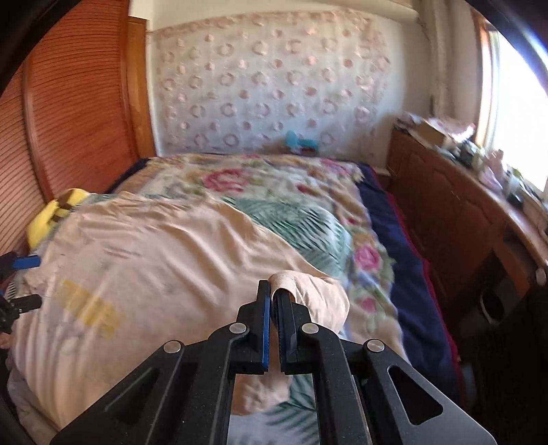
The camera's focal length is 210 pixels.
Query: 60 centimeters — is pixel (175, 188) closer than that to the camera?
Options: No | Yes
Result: No
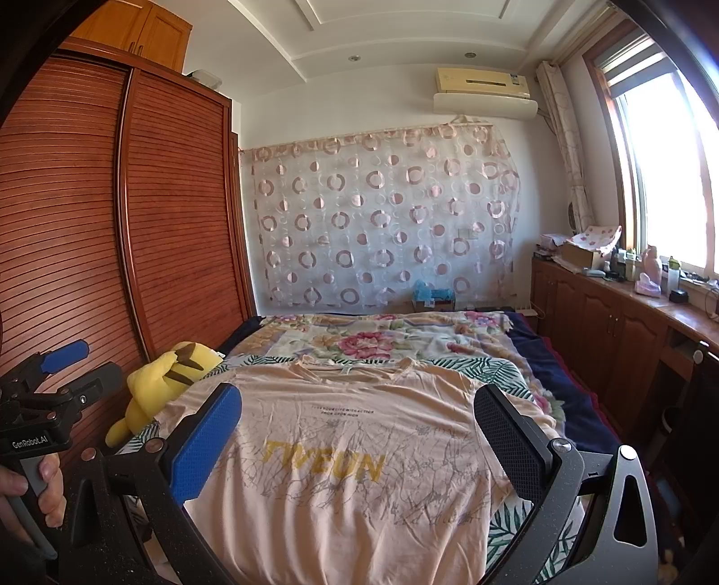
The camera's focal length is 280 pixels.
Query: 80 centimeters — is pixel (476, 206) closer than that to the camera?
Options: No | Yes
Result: No
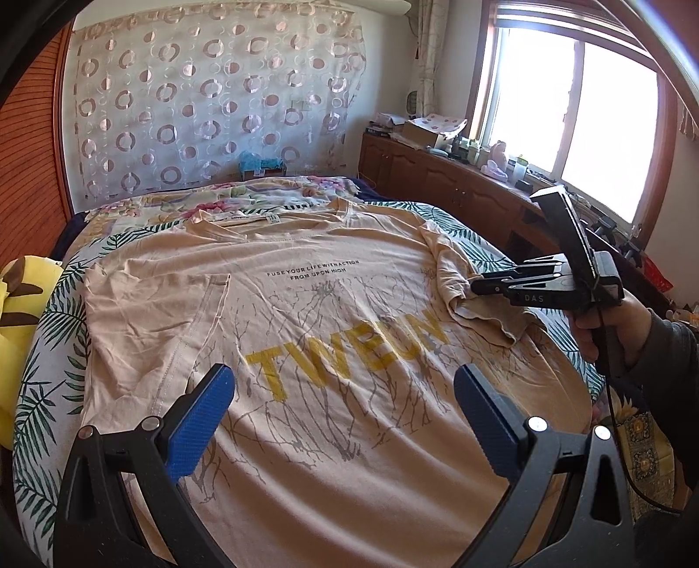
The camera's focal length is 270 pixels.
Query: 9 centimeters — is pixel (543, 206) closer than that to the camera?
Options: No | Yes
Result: No
